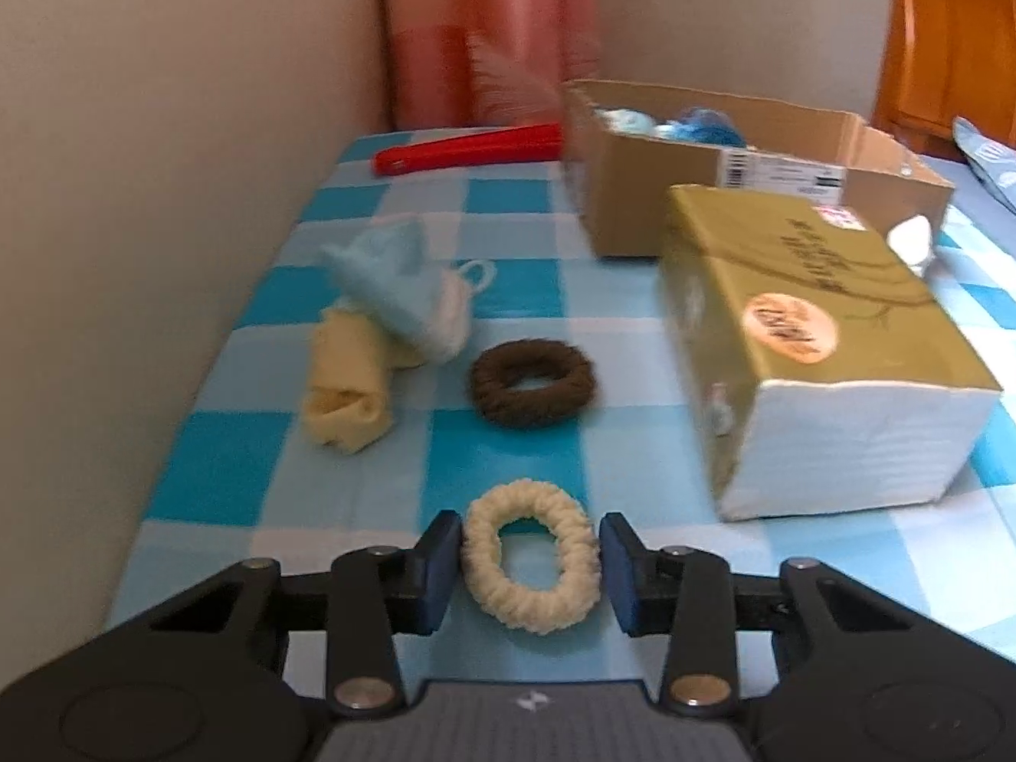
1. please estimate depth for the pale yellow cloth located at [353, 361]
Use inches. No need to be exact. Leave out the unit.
8
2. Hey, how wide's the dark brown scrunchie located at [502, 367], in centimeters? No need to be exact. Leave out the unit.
5
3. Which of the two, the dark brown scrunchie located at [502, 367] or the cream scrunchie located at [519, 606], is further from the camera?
dark brown scrunchie
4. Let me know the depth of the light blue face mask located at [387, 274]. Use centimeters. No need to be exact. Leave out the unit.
18
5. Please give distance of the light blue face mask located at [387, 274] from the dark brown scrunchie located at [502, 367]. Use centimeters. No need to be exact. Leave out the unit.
6
